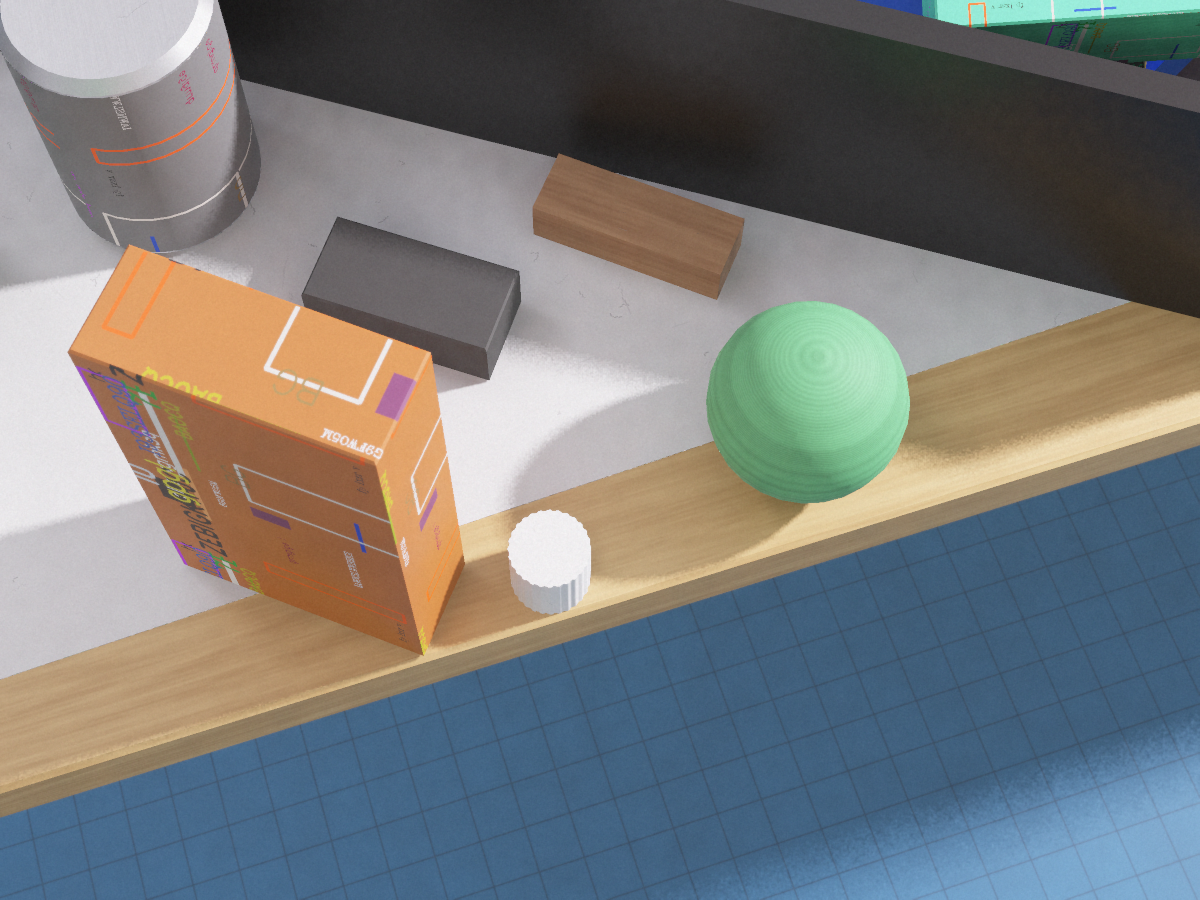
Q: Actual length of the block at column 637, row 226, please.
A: about 77 mm
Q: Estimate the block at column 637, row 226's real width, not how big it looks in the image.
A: about 31 mm
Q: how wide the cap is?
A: about 27 mm
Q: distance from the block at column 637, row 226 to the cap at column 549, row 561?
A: about 139 mm
